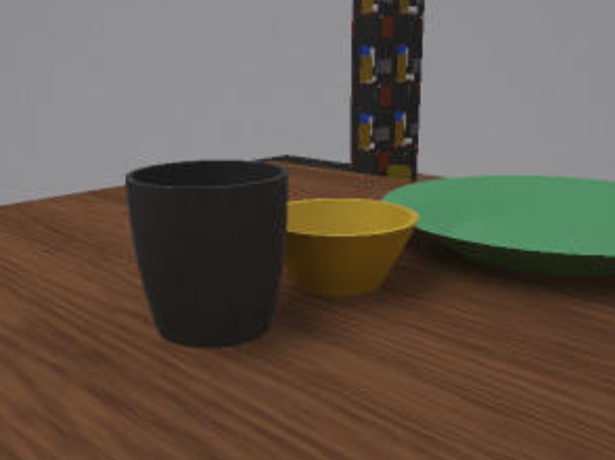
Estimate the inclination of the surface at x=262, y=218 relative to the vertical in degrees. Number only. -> 3
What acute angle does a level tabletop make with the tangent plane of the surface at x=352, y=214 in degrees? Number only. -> 64
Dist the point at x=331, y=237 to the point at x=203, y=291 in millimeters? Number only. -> 71
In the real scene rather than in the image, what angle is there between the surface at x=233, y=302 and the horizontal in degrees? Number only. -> 80
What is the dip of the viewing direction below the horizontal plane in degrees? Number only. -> 15
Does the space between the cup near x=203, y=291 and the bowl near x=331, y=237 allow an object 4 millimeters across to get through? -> yes
